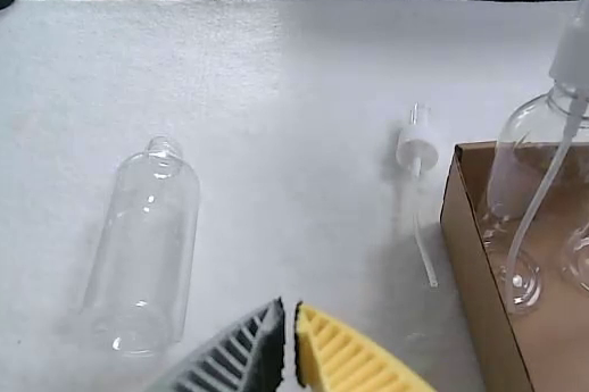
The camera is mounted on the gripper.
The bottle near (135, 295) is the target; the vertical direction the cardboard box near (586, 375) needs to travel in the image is up.
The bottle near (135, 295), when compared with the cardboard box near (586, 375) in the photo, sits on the left.
